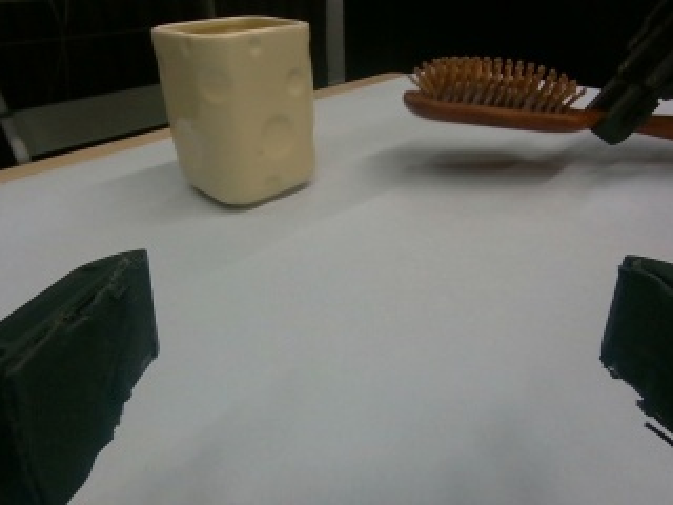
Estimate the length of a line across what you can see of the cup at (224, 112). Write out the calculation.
Real size ≈ 9.8 cm
Edge pixels: (168, 116), (313, 106)
Size in pixels = √((313 - 168)² + (116 - 106)²) = 145 px
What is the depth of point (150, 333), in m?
0.089
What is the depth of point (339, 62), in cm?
258.6
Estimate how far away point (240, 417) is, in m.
0.173
